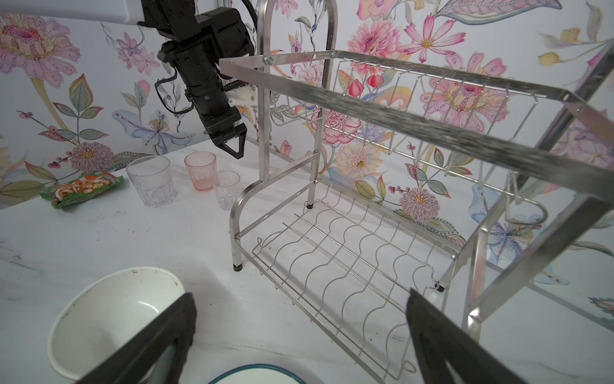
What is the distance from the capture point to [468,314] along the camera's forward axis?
221 mm

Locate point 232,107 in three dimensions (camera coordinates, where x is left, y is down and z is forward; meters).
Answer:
(0.125, -0.129, 0.401)

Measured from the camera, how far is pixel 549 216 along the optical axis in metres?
0.42

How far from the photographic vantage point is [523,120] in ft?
1.28

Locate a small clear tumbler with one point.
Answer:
(225,189)

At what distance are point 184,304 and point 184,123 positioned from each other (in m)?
0.80

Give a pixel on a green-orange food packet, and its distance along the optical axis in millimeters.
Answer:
(83, 188), 493 millimeters

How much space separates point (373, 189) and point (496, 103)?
31.3 cm

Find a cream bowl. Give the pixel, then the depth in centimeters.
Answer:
(109, 316), 26.2 centimeters

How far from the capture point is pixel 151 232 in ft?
1.48

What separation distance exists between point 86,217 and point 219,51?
17.40 inches

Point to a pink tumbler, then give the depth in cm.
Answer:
(200, 170), 52.2 cm

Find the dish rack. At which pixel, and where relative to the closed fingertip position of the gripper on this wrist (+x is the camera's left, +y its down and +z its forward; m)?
(365, 259), offset (-0.140, 0.101, 0.353)

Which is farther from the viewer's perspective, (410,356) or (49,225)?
(49,225)

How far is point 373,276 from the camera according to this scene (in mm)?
419

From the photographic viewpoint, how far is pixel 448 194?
517 mm

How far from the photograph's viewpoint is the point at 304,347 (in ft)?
1.04

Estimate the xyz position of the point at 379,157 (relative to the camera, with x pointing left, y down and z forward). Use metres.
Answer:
(-0.220, -0.061, 0.586)

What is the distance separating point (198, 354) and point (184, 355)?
28.1 cm

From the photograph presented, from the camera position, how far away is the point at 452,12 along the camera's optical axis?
0.40 m

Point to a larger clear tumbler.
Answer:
(151, 181)

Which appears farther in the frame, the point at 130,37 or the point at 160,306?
the point at 130,37

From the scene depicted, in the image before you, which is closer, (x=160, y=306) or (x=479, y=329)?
(x=479, y=329)
